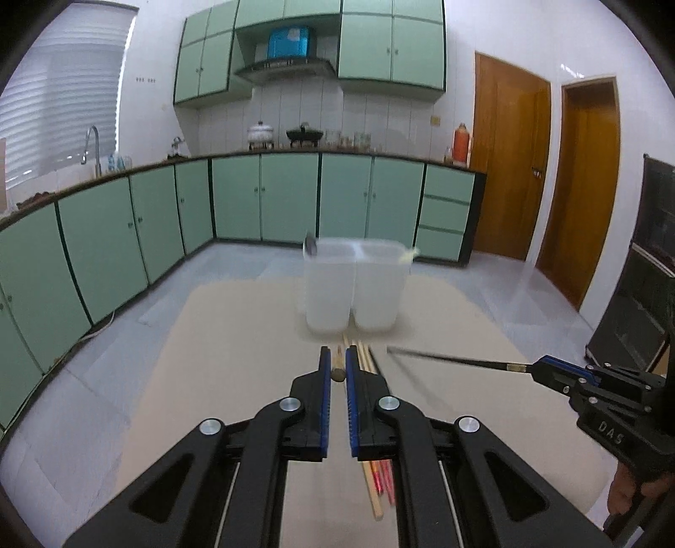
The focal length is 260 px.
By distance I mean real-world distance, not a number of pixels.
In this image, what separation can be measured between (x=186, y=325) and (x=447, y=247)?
71.52 inches

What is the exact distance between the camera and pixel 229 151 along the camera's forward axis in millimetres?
2160

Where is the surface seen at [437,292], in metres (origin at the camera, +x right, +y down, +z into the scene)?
(0.209, 0.013, 0.510)

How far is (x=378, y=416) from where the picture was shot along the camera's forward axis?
7.3 centimetres

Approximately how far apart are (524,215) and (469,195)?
3.302 feet

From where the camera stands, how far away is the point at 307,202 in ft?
5.95

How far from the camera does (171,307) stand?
1.22 m

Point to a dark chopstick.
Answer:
[446, 358]

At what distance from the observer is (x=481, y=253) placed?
2.23m

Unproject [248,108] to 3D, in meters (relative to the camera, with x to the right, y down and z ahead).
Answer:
(-0.851, -1.704, 1.929)

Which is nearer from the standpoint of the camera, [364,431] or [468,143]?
[364,431]

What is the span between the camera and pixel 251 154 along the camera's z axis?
1678mm

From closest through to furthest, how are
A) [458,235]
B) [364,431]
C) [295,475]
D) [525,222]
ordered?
[364,431], [295,475], [458,235], [525,222]

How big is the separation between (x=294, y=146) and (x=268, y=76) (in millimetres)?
728

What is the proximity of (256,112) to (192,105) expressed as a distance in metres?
0.68

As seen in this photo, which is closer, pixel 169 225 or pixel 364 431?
pixel 364 431

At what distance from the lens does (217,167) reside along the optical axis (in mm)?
1755

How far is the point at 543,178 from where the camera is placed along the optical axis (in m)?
1.75
